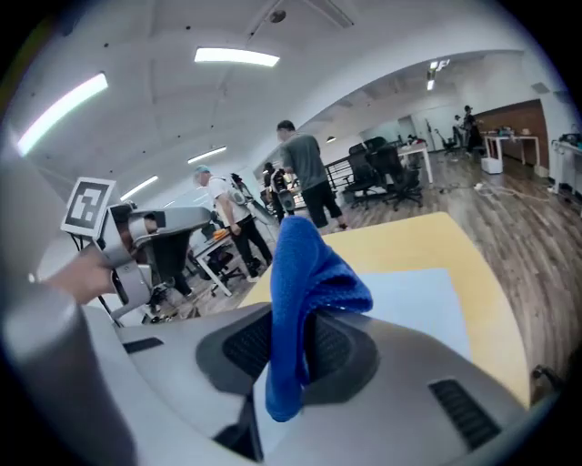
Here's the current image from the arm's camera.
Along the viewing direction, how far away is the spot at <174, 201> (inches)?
146.1
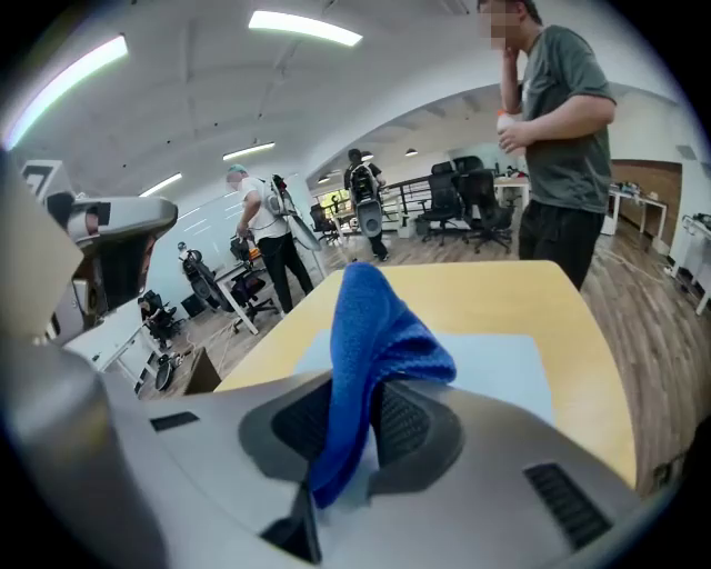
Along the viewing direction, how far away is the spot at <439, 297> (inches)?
11.5
